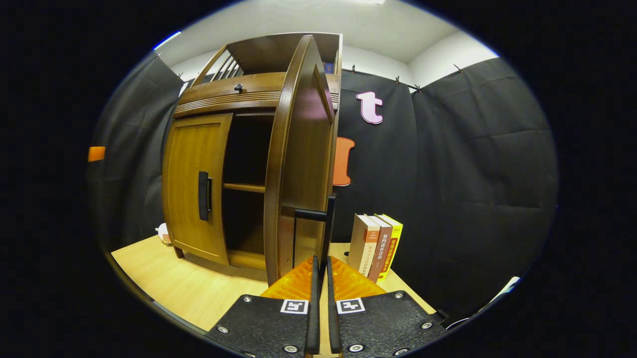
Looking through the camera, pixel (413,224) is about 0.993 m away.
As for pixel (325,64) and pixel (332,152), the farther away is pixel (325,64).
Pixel (363,73) lies at roughly 1.010 m from the camera.
Comparing pixel (267,298) with pixel (216,216), the object at greater depth is pixel (216,216).
Straight-line distance, pixel (413,224) to pixel (251,276): 1.087 m.
Pixel (251,276) has a depth from the camera of 0.465 m.
